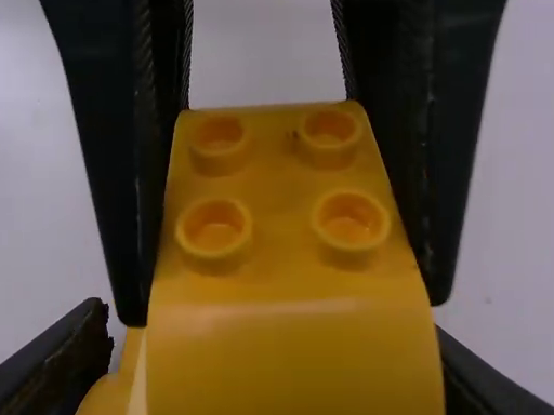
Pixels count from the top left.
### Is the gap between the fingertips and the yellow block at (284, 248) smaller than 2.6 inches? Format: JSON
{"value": true}

